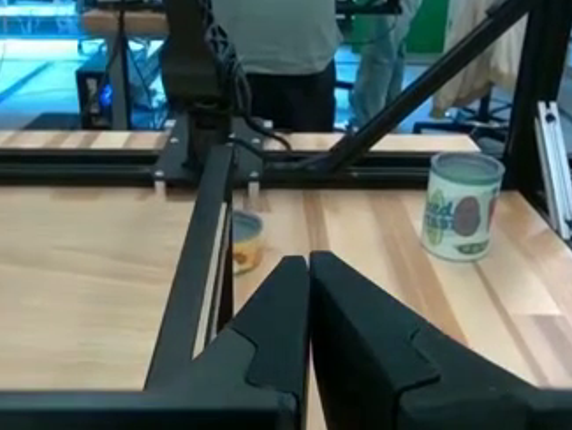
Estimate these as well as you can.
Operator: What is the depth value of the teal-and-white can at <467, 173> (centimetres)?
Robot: 51.6 cm.
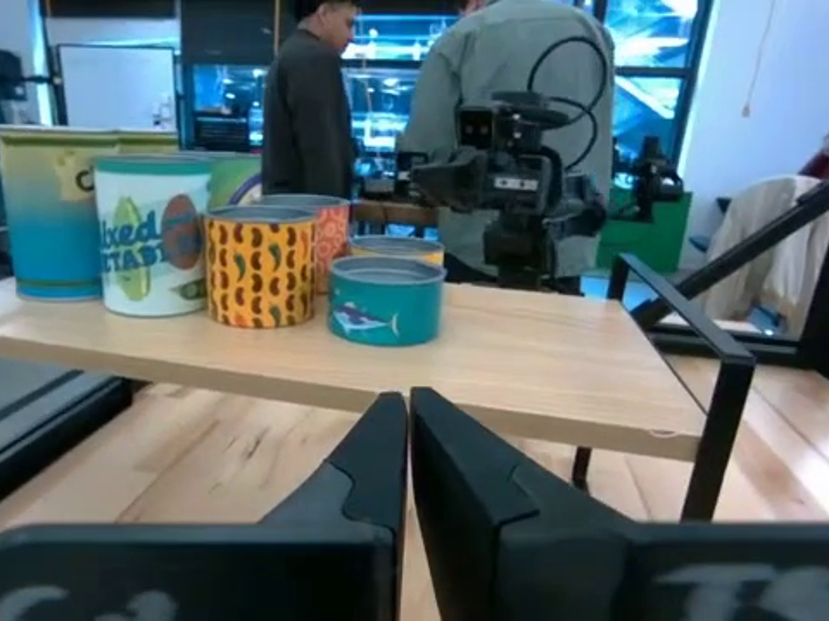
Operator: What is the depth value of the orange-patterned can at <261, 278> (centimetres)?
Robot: 29.5 cm.
